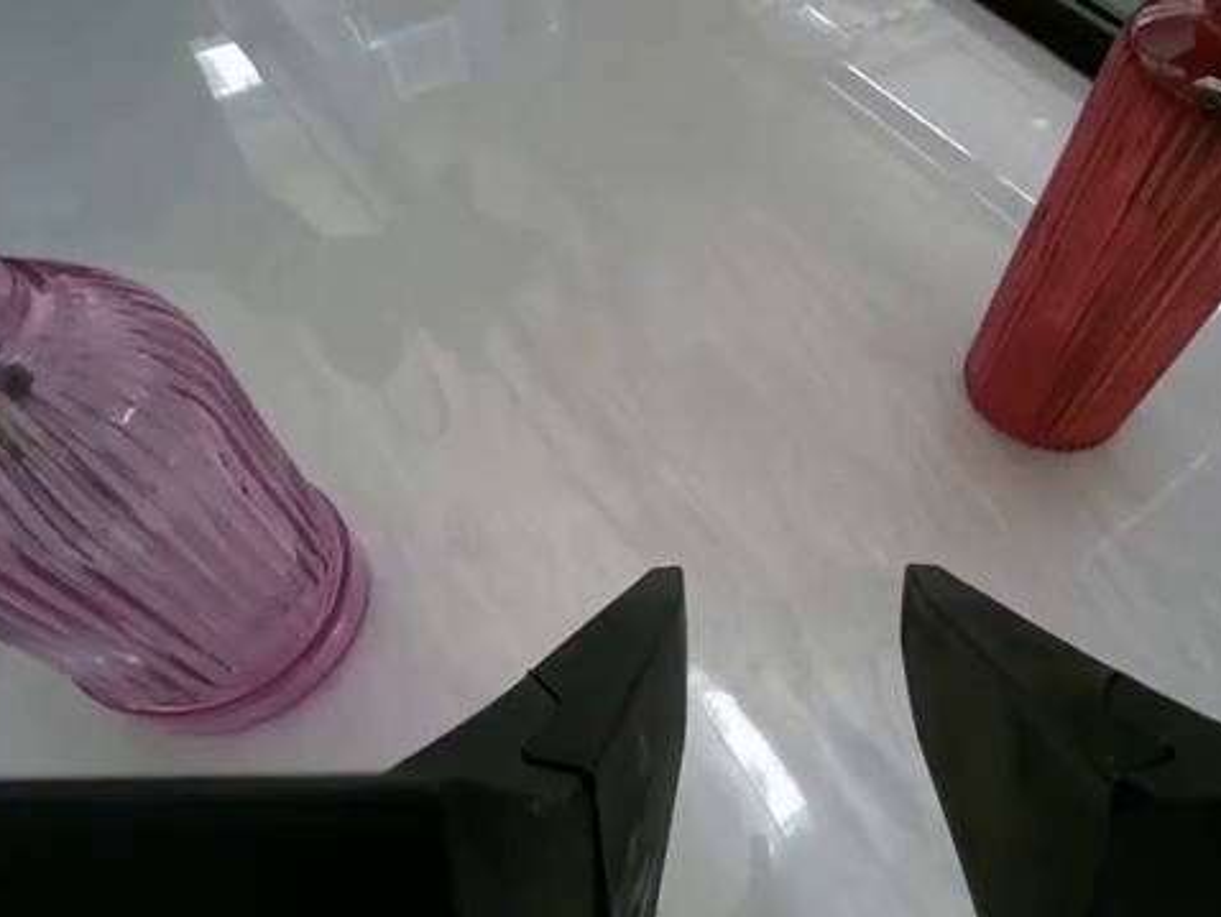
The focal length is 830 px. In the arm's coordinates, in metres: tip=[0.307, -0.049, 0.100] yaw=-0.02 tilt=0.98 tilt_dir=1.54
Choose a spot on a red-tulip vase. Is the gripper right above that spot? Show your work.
Red-tulip vase: at (1140, 243)
Going straight down, the gripper lands at: (751, 800)
Offset right in the picture ~ 0.088 m
Offset up in the picture ~ 0.104 m
Picture right, in the arm's axes = (cos(yaw), sin(yaw)) = (cos(-0.02), sin(-0.02)) = (1.000, -0.020)
Picture up, in the arm's axes = (-sin(yaw), cos(yaw)) = (0.020, 1.000)
Move = offset right * picture right + offset up * picture up = 0.088 * (1.000, -0.020) + 0.104 * (0.020, 1.000) = (0.090, 0.102) m
Goal = tip + move = (0.307, -0.049) + (0.090, 0.102) = (0.397, 0.053) m
Length of the move = sqrt(0.090**2 + 0.102**2) = 0.136 m
Lined up (within 0.02 m)? 0.136 >= 0.02, so no
